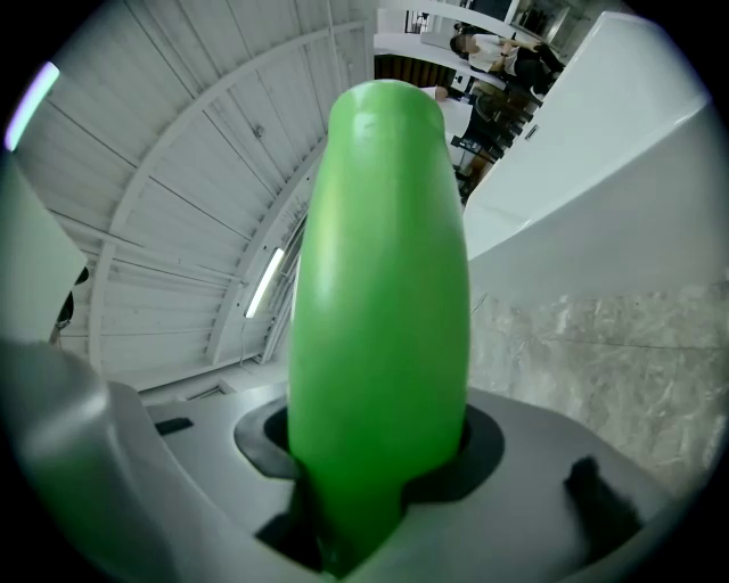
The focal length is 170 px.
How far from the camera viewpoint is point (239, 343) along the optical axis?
2807 mm

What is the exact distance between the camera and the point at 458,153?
399.4 centimetres

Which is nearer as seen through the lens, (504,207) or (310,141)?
(504,207)

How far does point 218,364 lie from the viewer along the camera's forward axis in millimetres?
2096

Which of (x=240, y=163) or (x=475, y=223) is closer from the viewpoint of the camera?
(x=475, y=223)

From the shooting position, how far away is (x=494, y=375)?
920 mm

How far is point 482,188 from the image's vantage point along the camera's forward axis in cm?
100.1

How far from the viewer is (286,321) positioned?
3720mm

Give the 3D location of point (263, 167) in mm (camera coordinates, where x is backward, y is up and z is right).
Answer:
(-1773, 1607, -1375)

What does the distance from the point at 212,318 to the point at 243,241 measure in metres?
1.225

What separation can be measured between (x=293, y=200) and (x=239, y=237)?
1.174 metres

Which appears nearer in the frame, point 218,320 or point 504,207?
point 504,207

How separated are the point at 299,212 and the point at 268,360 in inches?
130.30

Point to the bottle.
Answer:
[382,286]

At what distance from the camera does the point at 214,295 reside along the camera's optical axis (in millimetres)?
1941

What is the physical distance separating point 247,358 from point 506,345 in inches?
154.66

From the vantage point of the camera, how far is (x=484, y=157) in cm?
226.6

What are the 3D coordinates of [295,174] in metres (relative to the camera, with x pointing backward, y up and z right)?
(-2.325, 1.842, -1.160)
